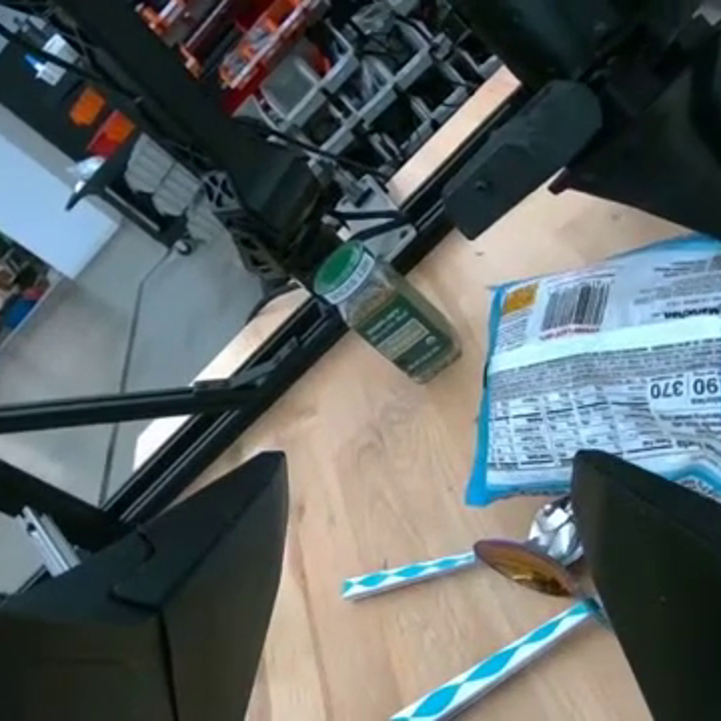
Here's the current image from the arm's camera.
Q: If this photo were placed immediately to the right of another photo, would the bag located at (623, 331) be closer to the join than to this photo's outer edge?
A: no
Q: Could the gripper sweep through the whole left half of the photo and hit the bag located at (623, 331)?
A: no
